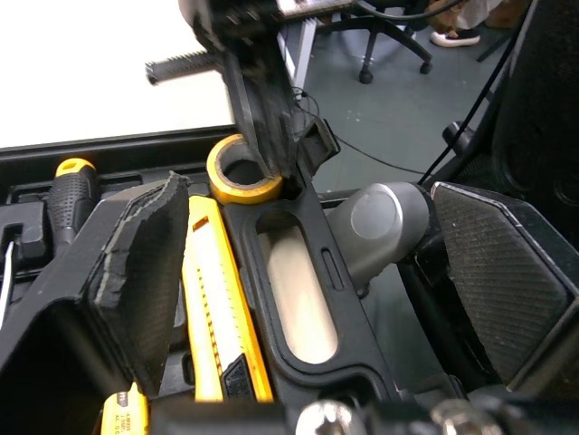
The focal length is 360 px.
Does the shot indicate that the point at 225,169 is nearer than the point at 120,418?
No

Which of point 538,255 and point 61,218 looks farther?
point 61,218

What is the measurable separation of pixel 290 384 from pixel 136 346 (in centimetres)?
12.4

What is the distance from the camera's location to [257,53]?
0.184 m

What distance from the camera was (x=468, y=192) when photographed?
0.087 meters

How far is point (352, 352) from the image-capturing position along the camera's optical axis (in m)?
0.177

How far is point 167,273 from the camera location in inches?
3.10

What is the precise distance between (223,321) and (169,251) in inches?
4.44

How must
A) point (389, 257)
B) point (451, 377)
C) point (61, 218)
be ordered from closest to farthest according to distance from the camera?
1. point (451, 377)
2. point (61, 218)
3. point (389, 257)

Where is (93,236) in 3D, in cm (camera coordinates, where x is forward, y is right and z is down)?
(6.3, -3.5, 0.3)

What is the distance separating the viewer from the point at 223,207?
0.235 meters

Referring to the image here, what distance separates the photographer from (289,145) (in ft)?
0.684

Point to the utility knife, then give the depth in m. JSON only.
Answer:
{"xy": [217, 298], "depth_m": 0.191}

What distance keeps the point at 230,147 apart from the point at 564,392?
0.225m

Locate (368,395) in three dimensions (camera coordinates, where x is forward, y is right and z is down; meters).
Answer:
(0.169, 0.038, 0.085)

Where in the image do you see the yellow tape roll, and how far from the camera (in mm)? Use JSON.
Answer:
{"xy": [226, 186], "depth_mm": 233}

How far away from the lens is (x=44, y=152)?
0.256 meters

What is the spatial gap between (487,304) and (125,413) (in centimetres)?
15.3

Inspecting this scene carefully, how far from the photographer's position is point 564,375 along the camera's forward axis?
61 mm
